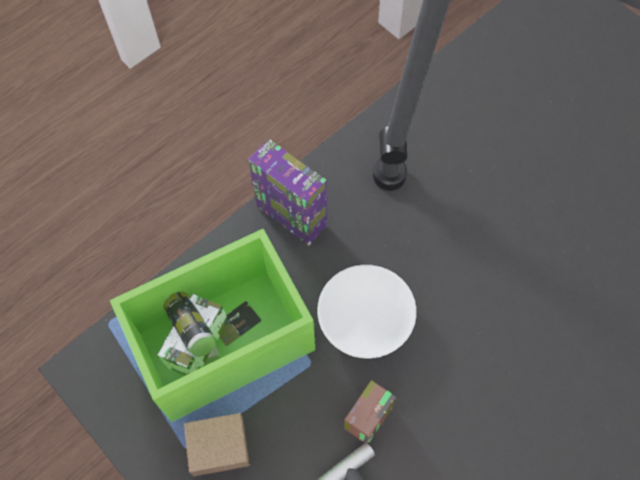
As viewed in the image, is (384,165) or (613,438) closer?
(613,438)

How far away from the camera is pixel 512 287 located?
160.5 centimetres

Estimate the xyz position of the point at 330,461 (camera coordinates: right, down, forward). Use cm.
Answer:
(1.9, 40.3, 146.7)

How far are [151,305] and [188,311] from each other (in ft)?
0.298

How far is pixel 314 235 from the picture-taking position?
5.383 feet

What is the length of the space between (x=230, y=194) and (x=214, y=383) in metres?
1.273

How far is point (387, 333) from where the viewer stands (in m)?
1.562

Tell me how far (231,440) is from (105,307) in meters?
1.159

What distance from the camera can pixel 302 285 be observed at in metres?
1.614

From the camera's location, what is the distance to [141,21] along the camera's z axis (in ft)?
8.928

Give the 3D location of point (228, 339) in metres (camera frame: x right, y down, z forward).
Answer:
(-0.177, 0.193, 1.562)

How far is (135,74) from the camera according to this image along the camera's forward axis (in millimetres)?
2843

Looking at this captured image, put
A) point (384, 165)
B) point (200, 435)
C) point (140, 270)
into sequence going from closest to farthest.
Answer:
point (200, 435), point (384, 165), point (140, 270)

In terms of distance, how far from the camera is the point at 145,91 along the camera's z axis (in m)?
2.811

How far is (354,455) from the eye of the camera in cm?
144.6

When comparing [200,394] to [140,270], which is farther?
[140,270]

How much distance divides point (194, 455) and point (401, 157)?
68.4 centimetres
